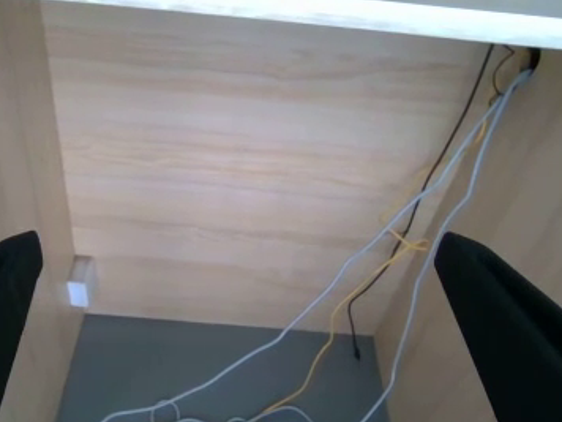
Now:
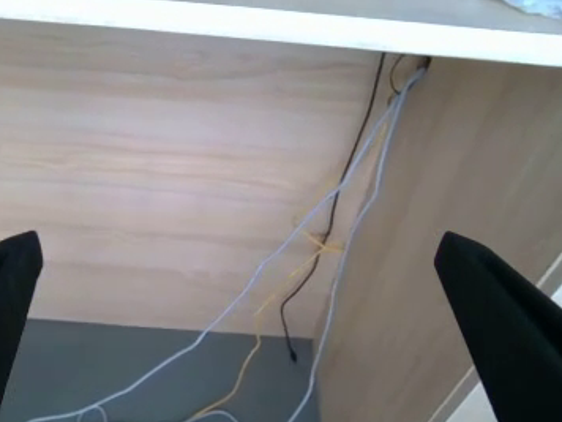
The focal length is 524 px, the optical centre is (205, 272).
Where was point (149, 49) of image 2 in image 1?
[255, 49]
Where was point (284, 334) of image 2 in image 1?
[351, 331]
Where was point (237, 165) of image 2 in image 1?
[325, 163]
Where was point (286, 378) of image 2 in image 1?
[353, 374]
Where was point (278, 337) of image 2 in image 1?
[345, 334]
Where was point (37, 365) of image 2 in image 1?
[106, 360]
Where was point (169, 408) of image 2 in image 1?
[241, 403]
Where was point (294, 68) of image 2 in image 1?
[396, 69]
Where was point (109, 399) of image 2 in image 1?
[186, 394]
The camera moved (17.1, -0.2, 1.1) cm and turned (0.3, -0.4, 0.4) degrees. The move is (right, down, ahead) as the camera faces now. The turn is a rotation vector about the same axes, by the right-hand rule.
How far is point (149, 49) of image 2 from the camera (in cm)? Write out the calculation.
Match in image 1: (255, 49)
Lens distortion: small
With the camera's turn undone = (255, 49) rotated by (-0.3, 0.4, -0.4) degrees = (257, 52)
Disparity in x = 257 - 149 = 108 px
Pixels from centre = 257 - 205 = 52 px
Depth = (focal length × move right - pixels from centre × move ahead) / disparity = (524 × 17.1 - 52 × 1.1) / 108 = (8960.4 - 57.2) / 108 = 8903.2 / 108 = 82.4 cm
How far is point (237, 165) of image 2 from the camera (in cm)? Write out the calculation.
Match in image 1: (325, 163)
Lens distortion: small
With the camera's turn undone = (325, 163) rotated by (-0.3, 0.4, -0.4) degrees = (328, 165)
Disparity in x = 328 - 237 = 91 px
Pixels from centre = 328 - 205 = 123 px
Depth = (focal length × move right - pixels from centre × move ahead) / disparity = (524 × 17.1 - 123 × 1.1) / 91 = (8960.4 - 135.3) / 91 = 8825.1 / 91 = 97.0 cm
